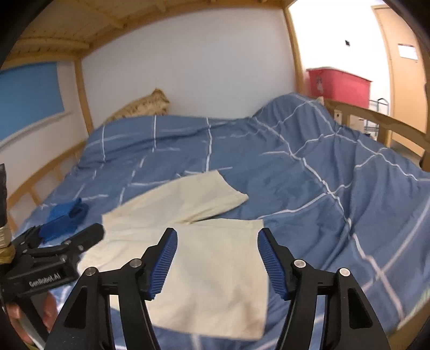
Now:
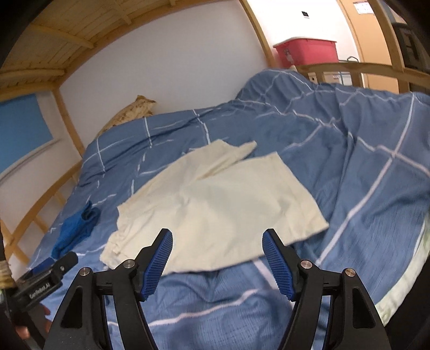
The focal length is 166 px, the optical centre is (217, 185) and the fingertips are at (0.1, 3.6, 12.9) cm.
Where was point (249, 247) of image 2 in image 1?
[203, 322]
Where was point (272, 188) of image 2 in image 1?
[236, 269]
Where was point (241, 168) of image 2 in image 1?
[220, 229]
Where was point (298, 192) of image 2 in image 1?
[256, 287]
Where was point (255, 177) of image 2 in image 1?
[227, 247]
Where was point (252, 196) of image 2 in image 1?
[214, 273]
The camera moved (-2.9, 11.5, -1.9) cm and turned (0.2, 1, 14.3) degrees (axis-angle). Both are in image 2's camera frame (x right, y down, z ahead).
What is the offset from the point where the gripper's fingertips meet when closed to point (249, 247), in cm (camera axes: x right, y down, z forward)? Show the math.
In image 1: (203, 322)
Lens distortion: too large to triangulate
Depth ≈ 18.7 cm
Right of the camera ≈ 3.8 cm
Down from the camera ≈ 7.4 cm
From the fingertips = (right, down, depth) - fingertips = (3.8, 7.4, 18.7) - (0.1, 3.6, 12.9) = (3.7, 3.8, 5.8) cm
Between the fingers? no
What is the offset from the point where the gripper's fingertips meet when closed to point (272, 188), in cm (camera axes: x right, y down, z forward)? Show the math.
In image 1: (236, 269)
Lens distortion: too large to triangulate
Depth ≈ 24.0 cm
Right of the camera ≈ 8.2 cm
Down from the camera ≈ 0.5 cm
From the fingertips = (right, down, depth) - fingertips = (8.2, 0.5, 24.0) - (0.1, 3.6, 12.9) = (8.1, -3.1, 11.1) cm
Between the fingers? no
